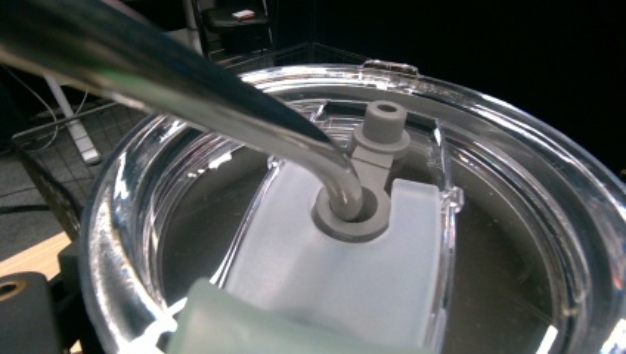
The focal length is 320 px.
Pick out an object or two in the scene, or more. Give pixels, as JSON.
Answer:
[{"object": "clear lid", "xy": [473, 205]}, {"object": "bent metal straw", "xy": [183, 81]}]

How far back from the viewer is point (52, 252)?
35.3 cm

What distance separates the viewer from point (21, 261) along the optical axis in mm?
344
